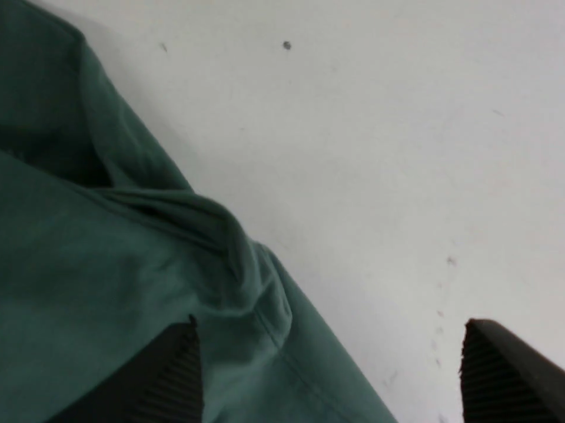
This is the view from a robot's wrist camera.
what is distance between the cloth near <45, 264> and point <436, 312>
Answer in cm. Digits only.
14.9
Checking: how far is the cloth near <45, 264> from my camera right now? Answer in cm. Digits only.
18.7
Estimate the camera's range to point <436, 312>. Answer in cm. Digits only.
21.7
